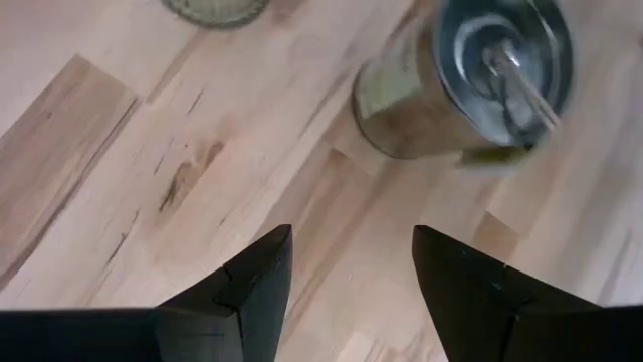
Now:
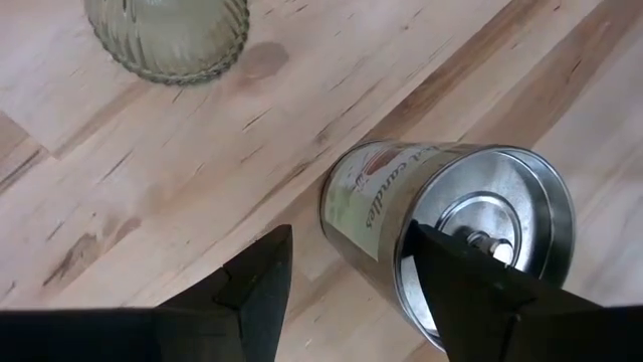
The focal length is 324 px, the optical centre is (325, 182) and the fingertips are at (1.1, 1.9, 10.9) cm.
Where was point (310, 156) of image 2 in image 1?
[344, 69]
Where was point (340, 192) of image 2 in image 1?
[371, 78]
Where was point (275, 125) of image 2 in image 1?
[311, 48]
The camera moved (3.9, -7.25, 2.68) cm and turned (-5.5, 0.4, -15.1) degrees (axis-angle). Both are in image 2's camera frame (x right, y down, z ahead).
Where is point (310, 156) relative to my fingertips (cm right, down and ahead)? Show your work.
In image 1: (344, 69)
Lens distortion: small
With the camera's turn undone = (344, 69) rotated by (5.5, -0.4, 15.1) degrees = (376, 42)
Disparity in y = 42 - 156 = -114 px
Pixels from centre = 42 - 182 = -140 px
Depth = (focal length * move down - pixels from centre * move ahead) / disparity = (324 * (-7.25) - (-140) * 2.68) / (-114) = (-2349 - (-375.2)) / (-114) = -1973.8 / (-114) = 17.3 cm
Right of the camera = (x - centre x) * depth / focal length = (310 - 325) * 17.3 / 324 = -0.8 cm
Down from the camera = (y - centre y) * depth / focal length = (156 - 182) * 17.3 / 324 = -1.4 cm
From the fingertips = (right, down, depth) - fingertips = (-0.8, -1.4, 17.3) - (1.1, 1.9, 10.9) = (-1.9, -3.3, 6.4) cm
Between the fingers? no
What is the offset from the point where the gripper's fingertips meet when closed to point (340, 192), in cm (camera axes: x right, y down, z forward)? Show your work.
In image 1: (371, 78)
Lens distortion: small
With the camera's turn undone = (371, 78) rotated by (5.5, -0.4, 15.1) degrees = (401, 59)
Disparity in y = 59 - 192 = -133 px
Pixels from centre = 59 - 182 = -123 px
Depth = (focal length * move down - pixels from centre * move ahead) / disparity = (324 * (-7.25) - (-123) * 2.68) / (-133) = (-2349 - (-329.64)) / (-133) = -2019.36 / (-133) = 15.2 cm
Right of the camera = (x - centre x) * depth / focal length = (340 - 325) * 15.2 / 324 = 0.7 cm
Down from the camera = (y - centre y) * depth / focal length = (192 - 182) * 15.2 / 324 = 0.5 cm
From the fingertips = (right, down, depth) - fingertips = (0.7, 0.5, 15.2) - (1.1, 1.9, 10.9) = (-0.4, -1.4, 4.3) cm
Between the fingers? no
